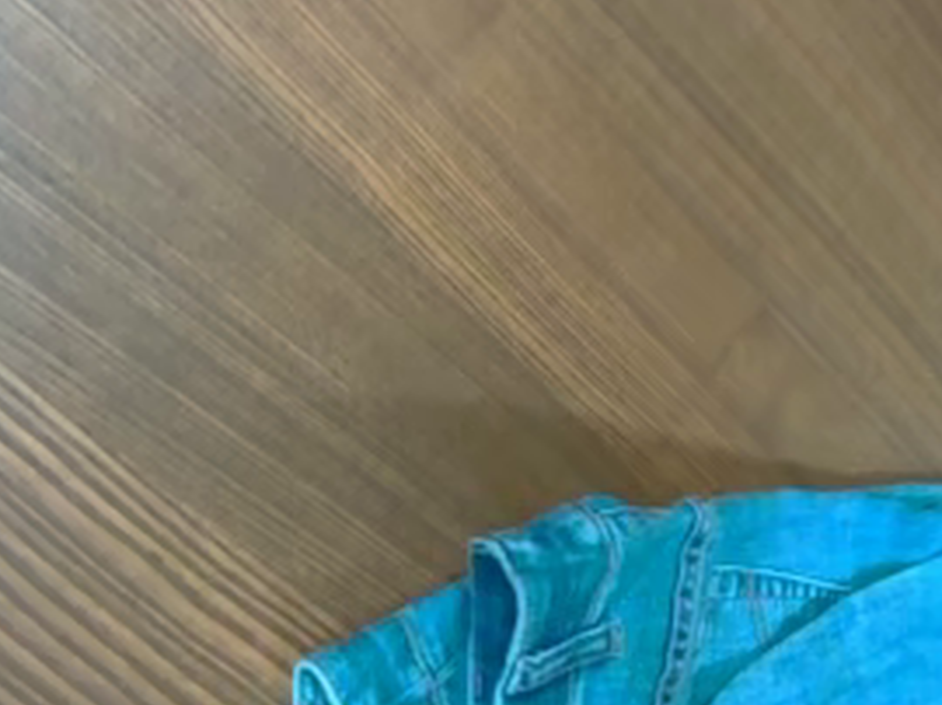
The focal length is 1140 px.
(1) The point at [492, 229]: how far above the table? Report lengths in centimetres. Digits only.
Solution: 0.0
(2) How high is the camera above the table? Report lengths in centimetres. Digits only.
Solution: 37.6
